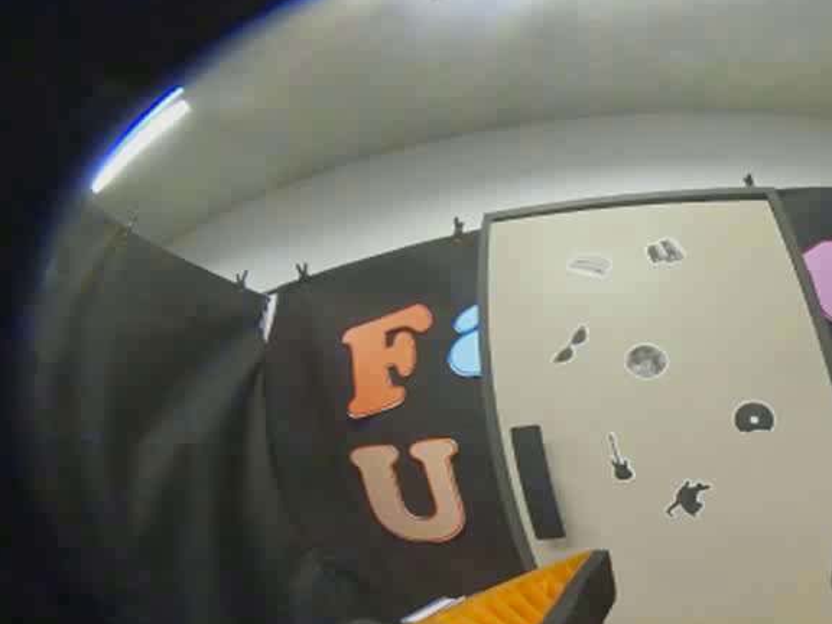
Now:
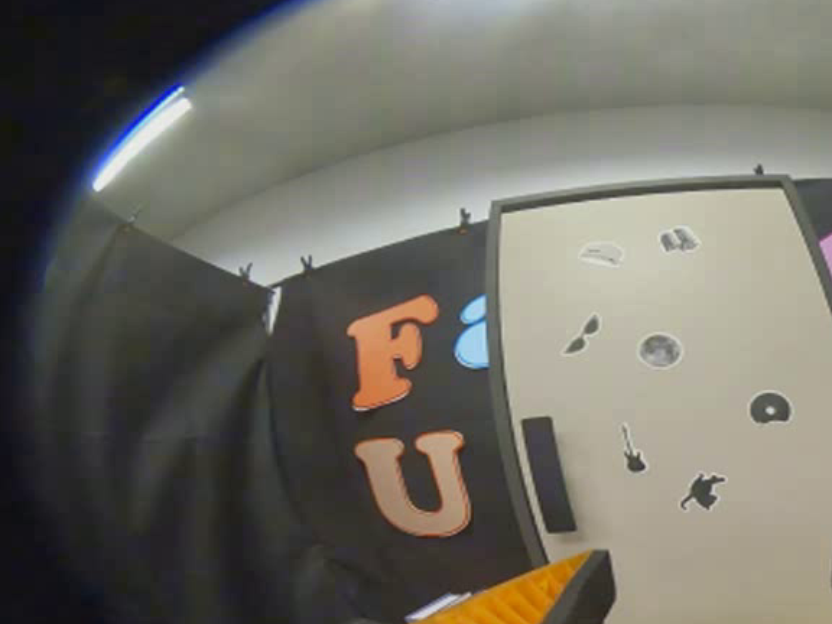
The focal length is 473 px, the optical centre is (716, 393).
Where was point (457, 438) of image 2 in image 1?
[451, 445]
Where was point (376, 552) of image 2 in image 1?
[371, 557]
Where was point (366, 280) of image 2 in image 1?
[361, 289]
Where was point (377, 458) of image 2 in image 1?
[372, 464]
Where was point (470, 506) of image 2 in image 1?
[463, 512]
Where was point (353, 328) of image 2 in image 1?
[348, 336]
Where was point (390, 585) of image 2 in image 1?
[384, 591]
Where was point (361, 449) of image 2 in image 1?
[357, 456]
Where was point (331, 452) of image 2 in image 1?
[327, 458]
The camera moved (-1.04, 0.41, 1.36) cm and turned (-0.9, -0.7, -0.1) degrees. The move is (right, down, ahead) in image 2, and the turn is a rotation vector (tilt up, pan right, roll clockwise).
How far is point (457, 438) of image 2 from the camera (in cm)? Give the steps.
In image 1: (451, 445)
Lens distortion: too large to triangulate
Depth: about 107.1 cm
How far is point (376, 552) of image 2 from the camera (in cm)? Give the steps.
In image 1: (371, 557)
Lens distortion: too large to triangulate
Depth: about 94.3 cm
